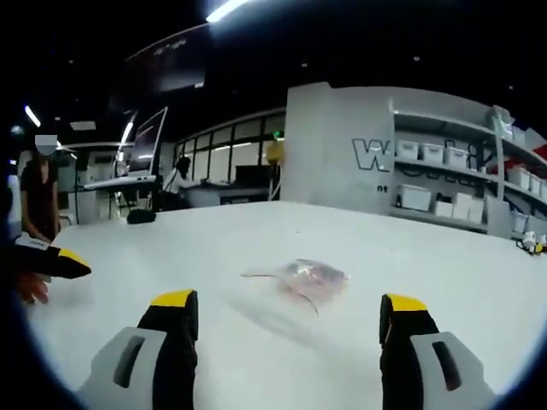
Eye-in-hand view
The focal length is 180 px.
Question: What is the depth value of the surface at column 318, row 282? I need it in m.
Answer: about 0.202 m

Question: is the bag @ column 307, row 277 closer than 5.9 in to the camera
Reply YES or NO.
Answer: NO

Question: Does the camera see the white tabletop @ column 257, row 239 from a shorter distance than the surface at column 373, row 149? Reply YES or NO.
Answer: YES

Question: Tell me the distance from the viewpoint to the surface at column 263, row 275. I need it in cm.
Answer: about 23.5 cm

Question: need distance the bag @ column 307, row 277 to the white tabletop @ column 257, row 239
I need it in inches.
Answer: about 8.1 in

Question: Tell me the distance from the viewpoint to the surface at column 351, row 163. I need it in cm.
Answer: about 247.8 cm

